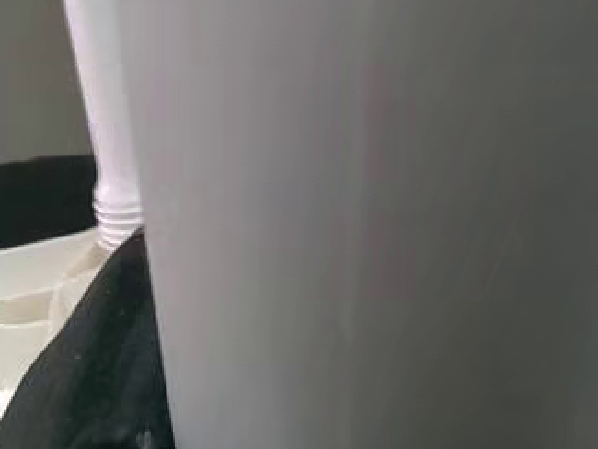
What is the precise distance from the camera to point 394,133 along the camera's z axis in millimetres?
50

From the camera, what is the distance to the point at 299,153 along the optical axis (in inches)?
2.04

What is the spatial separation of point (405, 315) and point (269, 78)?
0.020 m

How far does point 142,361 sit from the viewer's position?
6.4 centimetres

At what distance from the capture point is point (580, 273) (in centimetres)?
5.5

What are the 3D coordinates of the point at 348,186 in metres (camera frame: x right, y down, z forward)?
(0.003, -0.003, 0.052)

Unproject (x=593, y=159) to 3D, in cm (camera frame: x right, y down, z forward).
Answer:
(2.0, -0.4, 5.0)

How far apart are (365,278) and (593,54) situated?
22 mm

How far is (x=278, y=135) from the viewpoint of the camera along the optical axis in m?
0.052

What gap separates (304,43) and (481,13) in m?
0.011

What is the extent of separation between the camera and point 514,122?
0.160ft

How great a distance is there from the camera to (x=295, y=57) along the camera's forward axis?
0.049 m

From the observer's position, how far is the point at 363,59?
0.048 m

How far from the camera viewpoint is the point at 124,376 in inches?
2.49

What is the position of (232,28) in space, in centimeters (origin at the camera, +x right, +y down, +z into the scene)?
(-0.5, -1.3, 5.0)
